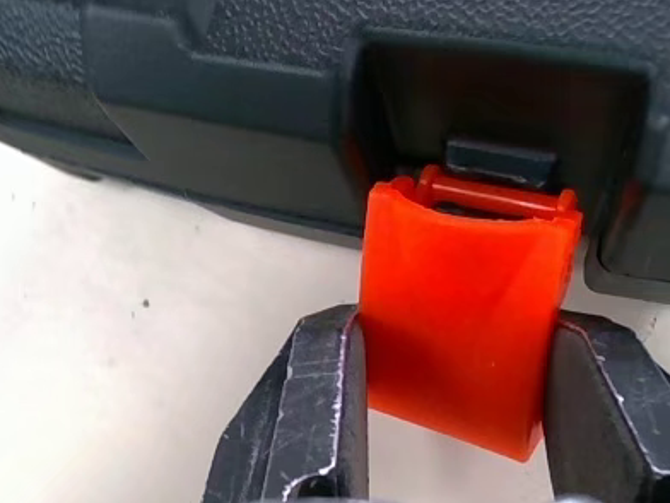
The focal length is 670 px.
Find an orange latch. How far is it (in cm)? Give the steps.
Position in the image: (462, 293)
Endpoints: (433, 428), (481, 183)
Apparent span = √((481 − 433)² + (428 − 183)²) = 250 px
Physical span ≈ 3.6 cm
Distance from the camera = focal length × physical span / apparent span = 670 × 3.6 / 250 = 9.6 cm
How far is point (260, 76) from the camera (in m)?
0.08
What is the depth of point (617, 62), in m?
0.07
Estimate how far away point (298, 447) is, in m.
0.07
